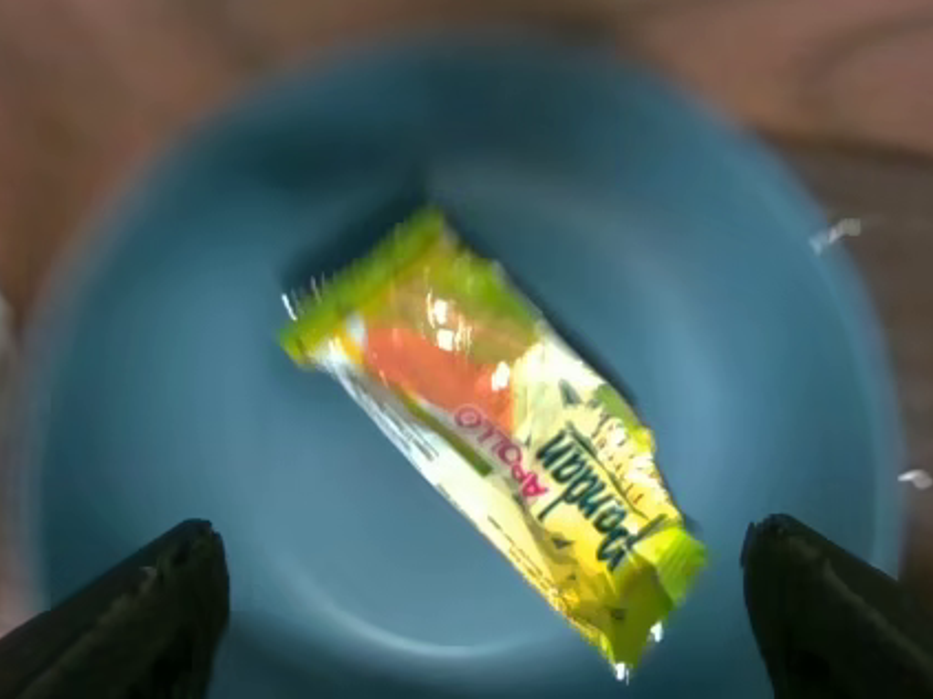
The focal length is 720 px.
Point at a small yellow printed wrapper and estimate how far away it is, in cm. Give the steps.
Location: (526, 437)
Opposite edges: (350, 268), (685, 596)
Size in pixels = √((685 − 350)² + (596 − 268)²) = 469 px
True size ≈ 12.6 cm
Distance from the camera = focal length × true size ÷ size in pixels = 720 × 12.6 ÷ 469 = 19.3 cm
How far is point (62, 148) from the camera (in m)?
0.198
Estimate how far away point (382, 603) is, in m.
0.194
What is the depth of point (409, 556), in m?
0.197
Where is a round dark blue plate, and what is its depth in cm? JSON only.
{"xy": [642, 217], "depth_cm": 20.1}
